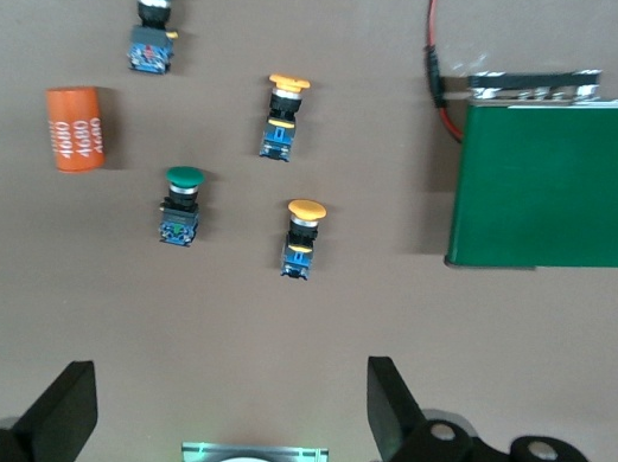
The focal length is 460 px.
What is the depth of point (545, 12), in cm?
41.7
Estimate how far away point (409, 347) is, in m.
0.543
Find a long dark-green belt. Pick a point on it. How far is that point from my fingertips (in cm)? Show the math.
Where the fingertips would meet: at (234, 369), depth ~ 16.4 cm
Long dark-green belt: at (545, 185), depth ~ 39.7 cm
Ahead = object depth - fingertip depth = 39.7 - 16.4 = 23.3 cm
Right of the fingertips ~ 25.6 cm
Down from the fingertips ~ -7.1 cm
Distance = sqrt(ahead**2 + right**2 + down**2) = sqrt(23.3**2 + 25.6**2 + (-7.1)**2) = 35.3 cm
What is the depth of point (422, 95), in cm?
44.7
